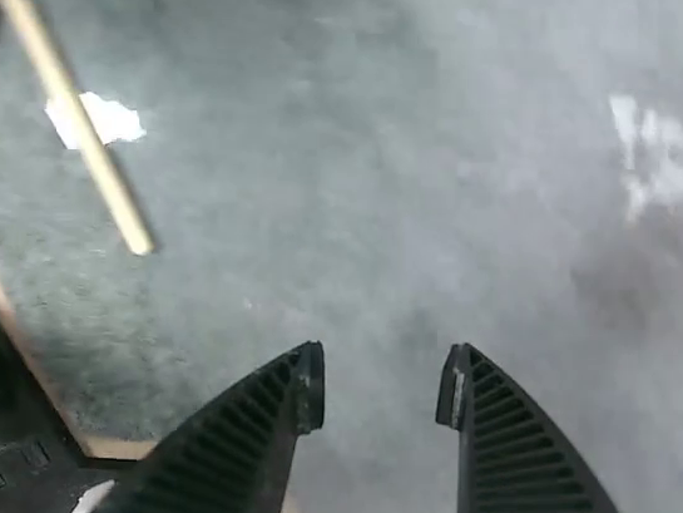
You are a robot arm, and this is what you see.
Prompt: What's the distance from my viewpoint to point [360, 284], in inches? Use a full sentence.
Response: The z-distance from the camera to point [360, 284] is 7.4 in.

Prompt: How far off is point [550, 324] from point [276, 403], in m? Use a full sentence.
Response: From point [276, 403] to point [550, 324] it is 0.122 m.

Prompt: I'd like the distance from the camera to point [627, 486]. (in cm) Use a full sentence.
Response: Point [627, 486] has a depth from the camera of 20.9 cm.

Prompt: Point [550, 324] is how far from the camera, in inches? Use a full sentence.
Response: The estimated depth of point [550, 324] from the camera is 7.7 in.

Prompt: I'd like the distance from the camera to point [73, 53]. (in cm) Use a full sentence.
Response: Point [73, 53] appears at a camera distance of 17.1 cm.

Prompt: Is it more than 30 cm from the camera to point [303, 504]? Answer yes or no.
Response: no

